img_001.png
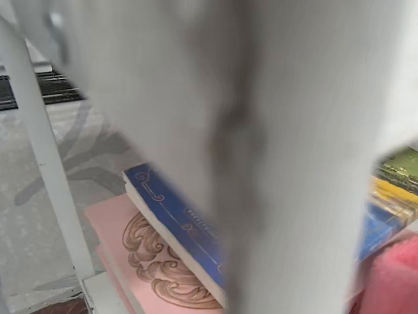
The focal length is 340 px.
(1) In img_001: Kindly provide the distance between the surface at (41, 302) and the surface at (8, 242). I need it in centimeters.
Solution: About 8.8 centimetres.
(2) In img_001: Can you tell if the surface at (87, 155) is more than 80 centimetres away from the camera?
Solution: No.
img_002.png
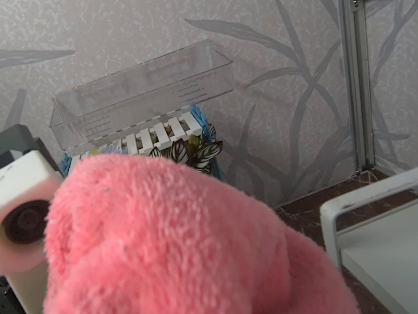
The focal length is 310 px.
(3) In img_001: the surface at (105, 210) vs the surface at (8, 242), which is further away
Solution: The surface at (8, 242).
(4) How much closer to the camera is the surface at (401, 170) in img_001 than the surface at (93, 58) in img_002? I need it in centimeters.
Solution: 36.5 centimetres.
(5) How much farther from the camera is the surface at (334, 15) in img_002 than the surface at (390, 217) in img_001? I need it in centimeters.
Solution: 54.1 centimetres.
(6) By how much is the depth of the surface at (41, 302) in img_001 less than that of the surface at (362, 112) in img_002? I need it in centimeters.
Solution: 34.6 centimetres.
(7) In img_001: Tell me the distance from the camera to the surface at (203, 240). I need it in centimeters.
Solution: About 19.2 centimetres.
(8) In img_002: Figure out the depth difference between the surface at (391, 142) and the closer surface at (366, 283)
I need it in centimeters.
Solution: About 60.2 centimetres.
